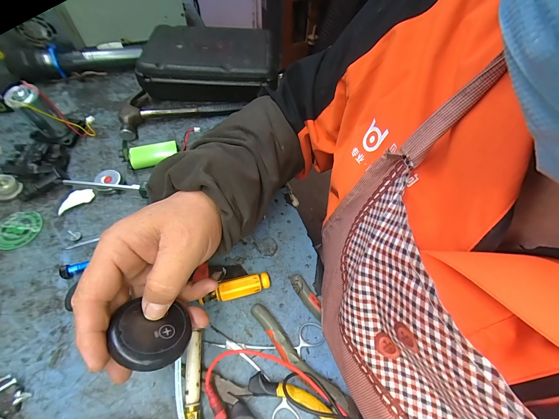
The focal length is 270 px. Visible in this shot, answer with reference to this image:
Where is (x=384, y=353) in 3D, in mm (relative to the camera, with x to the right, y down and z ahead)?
(69, 96, 178)

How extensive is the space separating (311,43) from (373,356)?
73.40 inches

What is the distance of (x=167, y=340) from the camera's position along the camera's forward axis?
196mm

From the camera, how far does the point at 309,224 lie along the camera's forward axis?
4.284ft

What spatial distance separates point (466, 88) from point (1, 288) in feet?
1.54

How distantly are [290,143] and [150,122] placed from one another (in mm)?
270

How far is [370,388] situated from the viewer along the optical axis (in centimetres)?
18.5

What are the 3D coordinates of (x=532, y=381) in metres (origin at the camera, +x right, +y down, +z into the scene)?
(0.117, 0.079, 0.124)

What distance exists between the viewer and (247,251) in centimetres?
34.1

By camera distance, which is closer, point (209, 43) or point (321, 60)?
point (321, 60)

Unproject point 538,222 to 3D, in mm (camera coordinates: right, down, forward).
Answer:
(139, 7, 144)

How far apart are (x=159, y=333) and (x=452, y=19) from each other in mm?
297

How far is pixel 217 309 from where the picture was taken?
302mm

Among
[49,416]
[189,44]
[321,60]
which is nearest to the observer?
[49,416]

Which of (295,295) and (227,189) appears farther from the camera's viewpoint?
(295,295)

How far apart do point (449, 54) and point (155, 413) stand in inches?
14.77

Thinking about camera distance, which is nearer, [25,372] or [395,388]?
[395,388]

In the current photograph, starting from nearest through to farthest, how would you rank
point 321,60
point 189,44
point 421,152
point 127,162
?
point 421,152 < point 321,60 < point 127,162 < point 189,44

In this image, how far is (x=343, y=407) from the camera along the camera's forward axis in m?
0.25

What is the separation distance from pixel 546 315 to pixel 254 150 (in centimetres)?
25.9

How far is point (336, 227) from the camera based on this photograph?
0.878ft

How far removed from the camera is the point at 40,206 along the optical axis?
1.179ft

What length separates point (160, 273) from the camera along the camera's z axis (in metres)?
0.19
